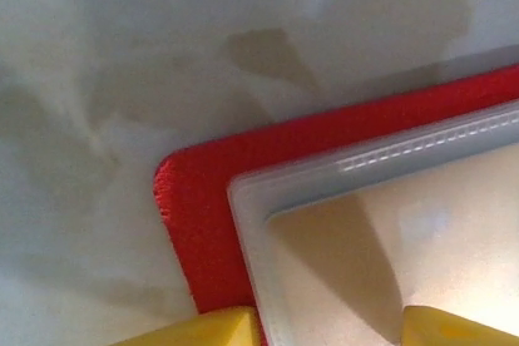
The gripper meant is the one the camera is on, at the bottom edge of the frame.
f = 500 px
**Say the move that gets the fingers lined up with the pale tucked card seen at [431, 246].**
right by 1.9 cm, up by 1.7 cm

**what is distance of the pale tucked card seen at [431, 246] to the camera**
9.0 cm

